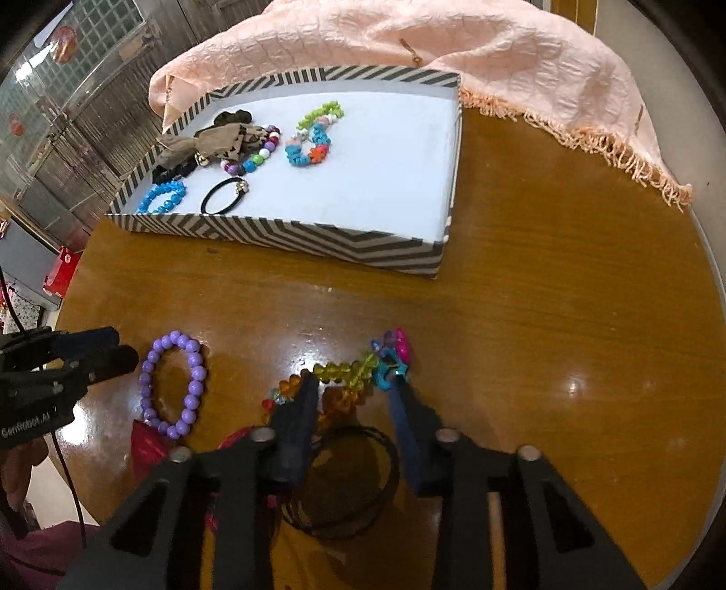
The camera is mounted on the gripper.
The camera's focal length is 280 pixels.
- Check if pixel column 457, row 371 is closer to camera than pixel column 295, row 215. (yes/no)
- Yes.
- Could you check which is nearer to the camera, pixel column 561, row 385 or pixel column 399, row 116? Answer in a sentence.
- I'd say pixel column 561, row 385.
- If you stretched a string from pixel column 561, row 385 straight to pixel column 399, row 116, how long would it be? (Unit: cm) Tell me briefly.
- approx 25.1 cm
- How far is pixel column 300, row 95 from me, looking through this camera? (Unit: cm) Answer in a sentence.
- That's 25.7 cm.
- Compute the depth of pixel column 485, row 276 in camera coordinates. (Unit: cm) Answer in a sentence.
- Pixel column 485, row 276 sits about 14.7 cm away.
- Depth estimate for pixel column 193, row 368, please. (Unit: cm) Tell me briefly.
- Roughly 14.7 cm.
